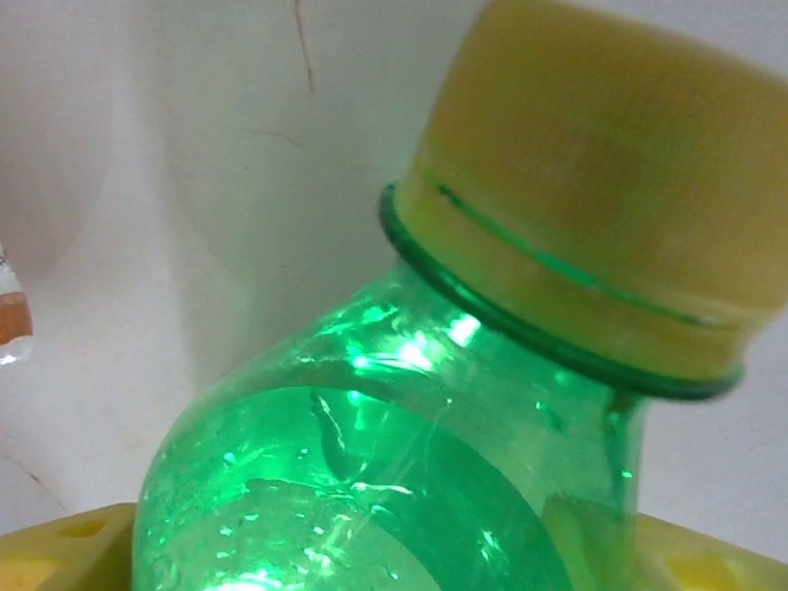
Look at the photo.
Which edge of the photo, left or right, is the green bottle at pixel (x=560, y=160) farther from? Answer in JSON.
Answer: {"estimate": "left"}
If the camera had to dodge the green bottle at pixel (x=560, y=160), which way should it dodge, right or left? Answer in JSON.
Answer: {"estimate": "left"}
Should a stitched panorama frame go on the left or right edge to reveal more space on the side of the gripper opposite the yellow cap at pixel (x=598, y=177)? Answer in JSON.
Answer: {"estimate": "left"}
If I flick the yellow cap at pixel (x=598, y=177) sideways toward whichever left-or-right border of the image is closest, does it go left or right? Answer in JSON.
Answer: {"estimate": "right"}
